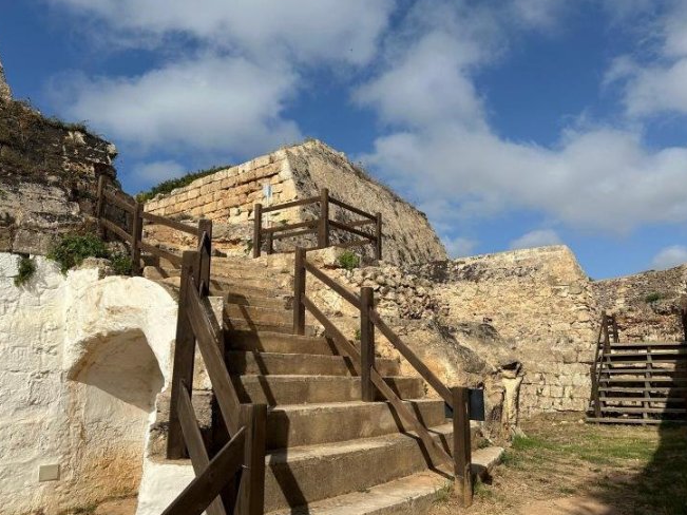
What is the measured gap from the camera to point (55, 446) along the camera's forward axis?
5432mm

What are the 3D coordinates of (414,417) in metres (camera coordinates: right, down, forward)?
(0.61, 1.39, 4.52)

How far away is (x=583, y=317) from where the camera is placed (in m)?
14.9

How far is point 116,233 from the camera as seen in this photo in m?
6.40

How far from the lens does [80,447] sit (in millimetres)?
5607

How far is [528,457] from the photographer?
595 centimetres

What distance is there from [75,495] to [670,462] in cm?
678

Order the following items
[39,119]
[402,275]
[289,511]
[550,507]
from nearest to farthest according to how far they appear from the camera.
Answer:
[289,511]
[550,507]
[39,119]
[402,275]

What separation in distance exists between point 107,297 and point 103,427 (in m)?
1.64

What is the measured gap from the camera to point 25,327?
542 centimetres

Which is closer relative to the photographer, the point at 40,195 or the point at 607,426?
the point at 40,195

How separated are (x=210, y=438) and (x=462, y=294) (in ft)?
47.0

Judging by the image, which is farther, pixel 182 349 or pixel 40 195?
pixel 40 195

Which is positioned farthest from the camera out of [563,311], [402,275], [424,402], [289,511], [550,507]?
[563,311]

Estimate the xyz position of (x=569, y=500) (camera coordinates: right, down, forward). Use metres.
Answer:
(1.92, 2.06, 4.38)

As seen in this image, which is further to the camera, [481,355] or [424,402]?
[481,355]

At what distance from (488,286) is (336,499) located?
14112mm

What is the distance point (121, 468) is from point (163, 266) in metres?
2.55

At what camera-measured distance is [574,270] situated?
1605cm

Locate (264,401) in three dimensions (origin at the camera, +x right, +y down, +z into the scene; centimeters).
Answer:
(-62, 112, 408)

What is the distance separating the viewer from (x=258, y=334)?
492cm

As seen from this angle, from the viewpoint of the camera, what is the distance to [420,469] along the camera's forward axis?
450 centimetres

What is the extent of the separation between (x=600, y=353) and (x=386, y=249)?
811 centimetres
